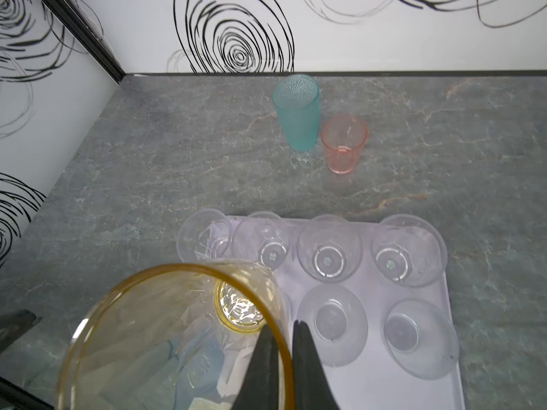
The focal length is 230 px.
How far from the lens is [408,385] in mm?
288

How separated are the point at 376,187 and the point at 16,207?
841 millimetres

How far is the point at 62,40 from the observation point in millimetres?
633

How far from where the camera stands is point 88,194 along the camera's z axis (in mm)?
560

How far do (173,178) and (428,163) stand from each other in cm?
51.2

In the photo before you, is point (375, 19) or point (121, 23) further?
point (121, 23)

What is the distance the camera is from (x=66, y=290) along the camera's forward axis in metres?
0.469

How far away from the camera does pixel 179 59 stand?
0.676 metres

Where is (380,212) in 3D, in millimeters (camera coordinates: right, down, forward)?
(184, 11, 385)

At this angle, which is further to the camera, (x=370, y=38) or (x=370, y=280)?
(x=370, y=38)

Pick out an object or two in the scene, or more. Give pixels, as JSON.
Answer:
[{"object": "amber glass", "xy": [175, 337]}]

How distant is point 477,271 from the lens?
0.319 meters

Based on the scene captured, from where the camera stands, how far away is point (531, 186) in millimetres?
344

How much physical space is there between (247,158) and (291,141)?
10.3cm

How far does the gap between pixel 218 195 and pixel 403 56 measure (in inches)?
19.36

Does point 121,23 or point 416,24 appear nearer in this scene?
point 416,24

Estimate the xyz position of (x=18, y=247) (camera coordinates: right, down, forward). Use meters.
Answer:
(-0.569, 0.088, 0.543)

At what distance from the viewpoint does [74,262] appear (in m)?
0.492
